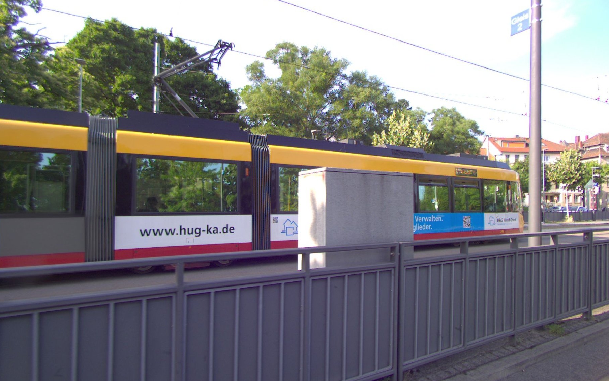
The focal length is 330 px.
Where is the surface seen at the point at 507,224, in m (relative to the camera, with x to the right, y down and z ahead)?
(8.42, 1.36, 13.62)

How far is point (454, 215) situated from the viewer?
1189 cm

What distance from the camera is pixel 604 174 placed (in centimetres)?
6210

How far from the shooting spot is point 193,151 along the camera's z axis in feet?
25.1

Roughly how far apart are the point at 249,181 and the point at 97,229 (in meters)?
3.36

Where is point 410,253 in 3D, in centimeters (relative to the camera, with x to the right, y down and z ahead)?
(316, 181, 978)

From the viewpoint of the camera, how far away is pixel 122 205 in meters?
6.88

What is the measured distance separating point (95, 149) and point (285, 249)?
15.5 feet

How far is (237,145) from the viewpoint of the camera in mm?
8150

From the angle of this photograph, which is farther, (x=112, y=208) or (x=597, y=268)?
(x=112, y=208)

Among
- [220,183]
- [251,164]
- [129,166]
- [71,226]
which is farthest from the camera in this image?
[220,183]

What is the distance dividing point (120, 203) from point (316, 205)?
6093 mm

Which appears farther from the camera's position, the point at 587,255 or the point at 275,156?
the point at 275,156

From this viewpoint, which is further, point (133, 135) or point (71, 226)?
point (133, 135)

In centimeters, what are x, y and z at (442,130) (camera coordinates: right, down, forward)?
(1327, -557, 3196)

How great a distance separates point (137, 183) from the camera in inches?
284

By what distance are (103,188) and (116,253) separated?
51.7 inches

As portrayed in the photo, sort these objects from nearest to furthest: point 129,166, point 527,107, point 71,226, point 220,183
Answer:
point 527,107 → point 71,226 → point 129,166 → point 220,183

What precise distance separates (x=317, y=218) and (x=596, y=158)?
322 ft

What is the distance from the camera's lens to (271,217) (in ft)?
27.8

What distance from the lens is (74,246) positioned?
21.1 ft

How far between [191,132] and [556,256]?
715 cm

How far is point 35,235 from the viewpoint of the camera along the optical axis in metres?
6.18
